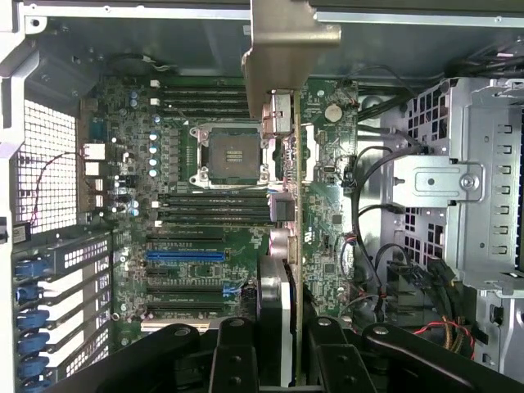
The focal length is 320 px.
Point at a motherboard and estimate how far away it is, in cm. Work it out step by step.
Position in the image: (193, 176)
Edges: (98, 211), (349, 214)
Size in the image = √((349 - 98)² + (214 - 211)²) = 251 px
Physical size ≈ 28.9 cm
Depth = focal length × physical size / size in the image = 320 × 28.9 / 251 = 36.8 cm
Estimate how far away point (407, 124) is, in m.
0.383
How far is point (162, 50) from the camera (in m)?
0.295
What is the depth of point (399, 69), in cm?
33.9
